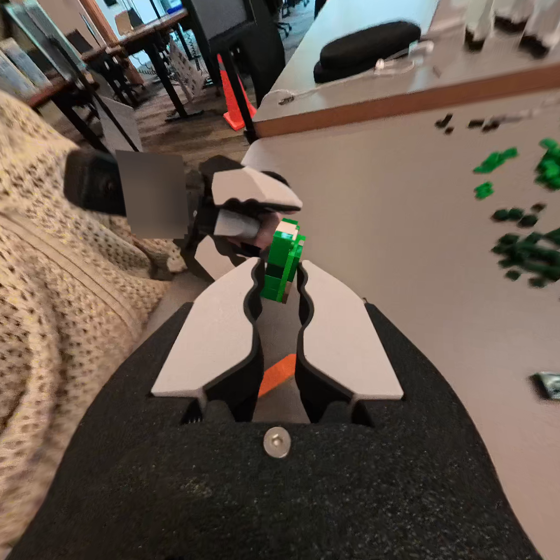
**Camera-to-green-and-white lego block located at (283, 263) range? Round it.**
Around 0.13 metres.

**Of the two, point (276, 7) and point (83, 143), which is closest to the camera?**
Point (83, 143).

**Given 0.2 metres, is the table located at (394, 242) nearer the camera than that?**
nope

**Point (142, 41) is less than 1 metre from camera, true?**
nope

